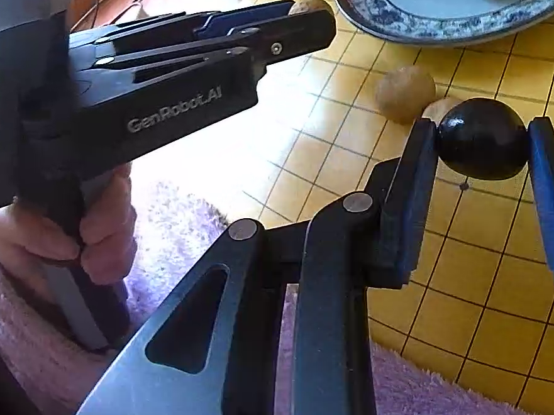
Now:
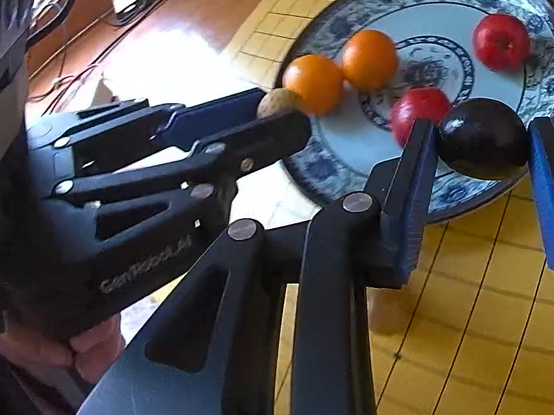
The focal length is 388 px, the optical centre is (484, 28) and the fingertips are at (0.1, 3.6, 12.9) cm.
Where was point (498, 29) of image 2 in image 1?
out of view
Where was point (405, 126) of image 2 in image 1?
out of view
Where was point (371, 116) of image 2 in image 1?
out of view
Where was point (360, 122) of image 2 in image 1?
out of view
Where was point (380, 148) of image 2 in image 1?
out of view
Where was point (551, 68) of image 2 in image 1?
out of view
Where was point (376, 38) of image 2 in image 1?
out of view
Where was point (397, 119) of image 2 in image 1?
out of view
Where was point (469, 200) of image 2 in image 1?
[532, 18]
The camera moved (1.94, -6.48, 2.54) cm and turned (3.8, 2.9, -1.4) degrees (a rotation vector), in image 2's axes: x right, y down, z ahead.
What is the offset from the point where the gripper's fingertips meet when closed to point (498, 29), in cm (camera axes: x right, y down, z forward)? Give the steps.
Match in image 1: out of view, so can't triangulate
Estimated depth ≈ 19.1 cm
Right of the camera = (x − centre x) × depth / focal length = (498 − 484) × 19.1 / 388 = 0.7 cm
Down from the camera = (y − centre y) × depth / focal length = (29 − 28) × 19.1 / 388 = 0.0 cm
Offset = (right, down, depth) − fingertips = (0.7, 0.0, 19.1) − (0.1, 3.6, 12.9) = (0.6, -3.6, 6.2) cm
Would the fingertips close on that exact spot? no
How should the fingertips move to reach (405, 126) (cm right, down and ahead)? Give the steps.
Match in image 1: out of view, so can't triangulate
Estimated depth ≈ 16.3 cm
Right of the camera ≈ -3.5 cm
Down from the camera ≈ 4.3 cm
Offset = (right, down, depth) − fingertips = (-3.5, 4.3, 16.3) − (0.1, 3.6, 12.9) = (-3.6, 0.7, 3.4) cm
Would the fingertips close on that exact spot? no
